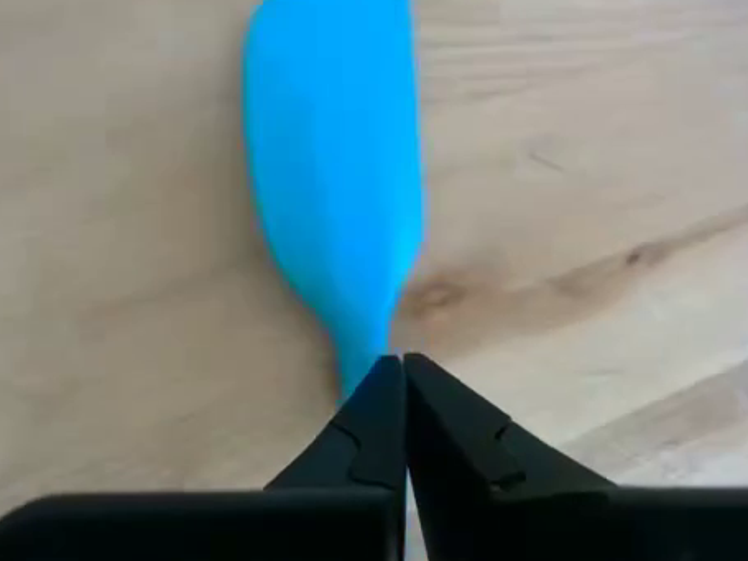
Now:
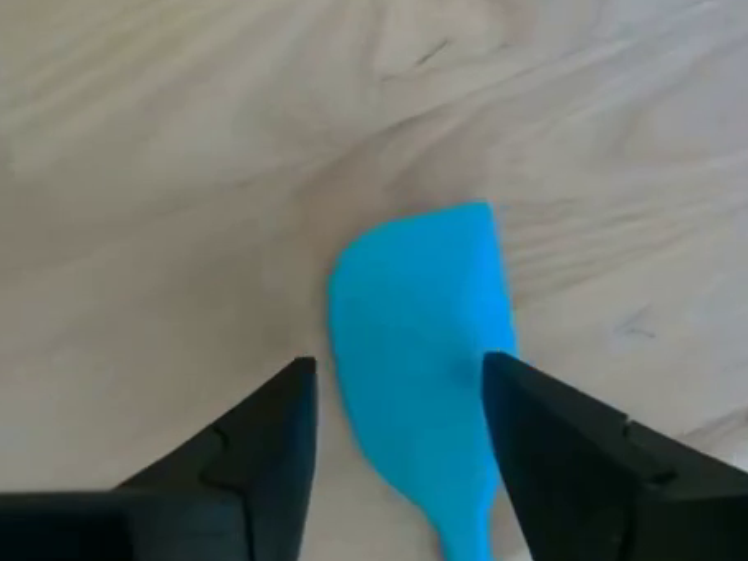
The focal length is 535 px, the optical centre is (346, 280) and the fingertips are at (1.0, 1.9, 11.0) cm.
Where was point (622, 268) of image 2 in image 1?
[531, 90]
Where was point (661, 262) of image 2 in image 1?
[568, 90]
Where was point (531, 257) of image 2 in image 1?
[447, 60]
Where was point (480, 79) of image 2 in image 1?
out of view
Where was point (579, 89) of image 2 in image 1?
out of view
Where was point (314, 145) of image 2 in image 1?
out of view
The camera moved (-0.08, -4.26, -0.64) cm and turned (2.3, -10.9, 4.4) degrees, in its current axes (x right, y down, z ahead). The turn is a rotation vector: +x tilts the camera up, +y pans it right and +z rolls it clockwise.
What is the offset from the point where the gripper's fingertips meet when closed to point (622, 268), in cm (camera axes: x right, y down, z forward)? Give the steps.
In image 1: (531, 90)
Lens distortion: small
With the camera's turn undone = (531, 90) rotated by (-2.3, 10.9, -4.4) degrees = (635, 80)
Shift in y = 80 − 268 = -188 px
Pixels from centre = 80 − 280 = -200 px
Depth = (focal length × move down − pixels from centre × move ahead) / shift = (535 × (-4.26) − (-200) × (-0.64)) / (-188) = (-2279.1 − 128) / (-188) = -2407.1 / (-188) = 12.8 cm
Right of the camera = (x − centre x) × depth / focal length = (622 − 346) × 12.8 / 535 = 6.6 cm
Down from the camera = (y − centre y) × depth / focal length = (268 − 280) × 12.8 / 535 = -0.3 cm
From the fingertips = (right, down, depth) − fingertips = (6.6, -0.3, 12.8) − (1.0, 1.9, 11.0) = (5.6, -2.2, 1.8) cm
Would the fingertips close on that exact spot? no
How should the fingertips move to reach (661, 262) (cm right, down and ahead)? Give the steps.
In image 1: (568, 90)
Lens distortion: small
With the camera's turn undone = (568, 90) rotated by (-2.3, 10.9, -4.4) degrees = (678, 74)
Shift in y = 74 − 262 = -188 px
Pixels from centre = 74 − 280 = -206 px
Depth = (focal length × move down − pixels from centre × move ahead) / shift = (535 × (-4.26) − (-206) × (-0.64)) / (-188) = (-2279.1 − 131.84) / (-188) = -2410.94 / (-188) = 12.8 cm
Right of the camera = (x − centre x) × depth / focal length = (661 − 346) × 12.8 / 535 = 7.5 cm
Down from the camera = (y − centre y) × depth / focal length = (262 − 280) × 12.8 / 535 = -0.4 cm
From the fingertips = (right, down, depth) − fingertips = (7.5, -0.4, 12.8) − (1.0, 1.9, 11.0) = (6.5, -2.3, 1.8) cm
Would the fingertips close on that exact spot? no
